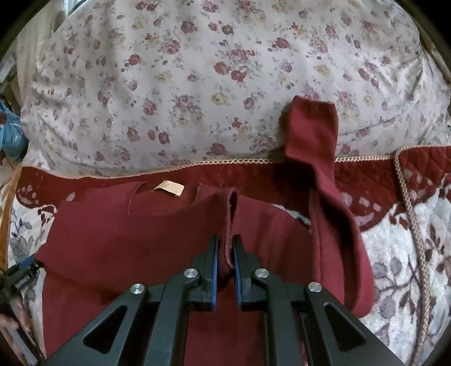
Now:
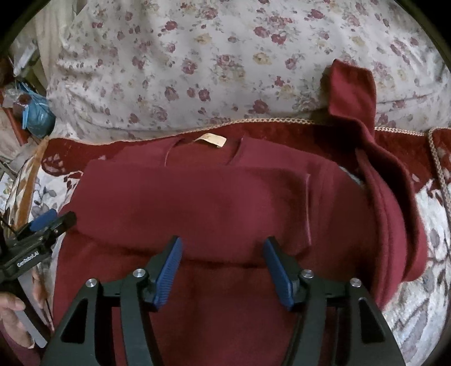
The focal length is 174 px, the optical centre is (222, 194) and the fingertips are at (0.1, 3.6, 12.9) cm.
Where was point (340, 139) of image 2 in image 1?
[297, 177]
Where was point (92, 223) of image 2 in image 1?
[70, 263]
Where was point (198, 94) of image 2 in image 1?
[158, 137]
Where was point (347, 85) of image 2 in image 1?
[306, 121]
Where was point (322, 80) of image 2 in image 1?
[280, 118]
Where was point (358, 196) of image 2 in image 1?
[305, 242]
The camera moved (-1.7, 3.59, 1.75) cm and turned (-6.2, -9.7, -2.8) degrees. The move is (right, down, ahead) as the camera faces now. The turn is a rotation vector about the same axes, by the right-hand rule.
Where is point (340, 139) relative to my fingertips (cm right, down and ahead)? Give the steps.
Same point in image 1: (297, 177)
Lens distortion: too large to triangulate
Depth by eye ≈ 19.8 cm
Right of the camera ≈ 16.9 cm
Down from the camera ≈ -7.9 cm
Offset = (right, down, depth) − fingertips = (16.9, -7.9, 19.8) − (0.1, 3.6, 12.9) = (16.8, -11.5, 6.9) cm
Is that point where the fingertips would close? no
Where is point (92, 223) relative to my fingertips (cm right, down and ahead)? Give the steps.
Same point in image 1: (70, 263)
Lens distortion: too large to triangulate
Depth by eye ≈ 17.3 cm
Right of the camera ≈ -16.5 cm
Down from the camera ≈ 3.7 cm
Offset = (right, down, depth) − fingertips = (-16.5, 3.7, 17.3) − (0.1, 3.6, 12.9) = (-16.6, 0.1, 4.4) cm
Is that point where the fingertips would close? no
